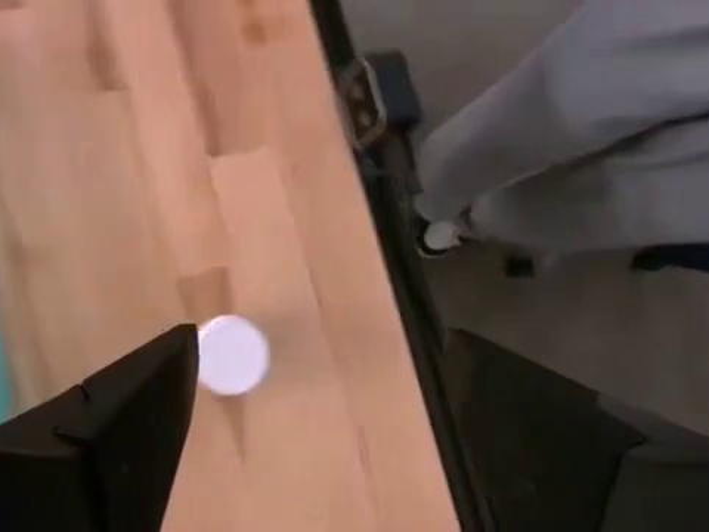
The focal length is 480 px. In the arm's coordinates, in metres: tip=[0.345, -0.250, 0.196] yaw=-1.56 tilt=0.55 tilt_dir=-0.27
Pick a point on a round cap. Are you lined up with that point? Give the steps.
Round cap: at (241, 376)
Spot straight below the gripper: (258, 355)
Error right in the image ~ -0.008 m
Error up in the image ~ -0.011 m
Image right, in the arm's axes = (cos(yaw), sin(yaw)) = (cos(-1.56), sin(-1.56)) = (0.011, -1.000)
Image up, in the arm's axes = (-sin(yaw), cos(yaw)) = (1.000, 0.011)
Move = error right * image right + error up * image up = -0.008 * (0.011, -1.000) + (-0.011) * (1.000, 0.011) = (-0.011, 0.008) m
Goal = tip + move = (0.345, -0.250) + (-0.011, 0.008) = (0.334, -0.242) m
Length of the move = sqrt((-0.011)**2 + 0.008**2) = 0.014 m
Lined up (within 0.02 m)? 0.014 < 0.02, so yes
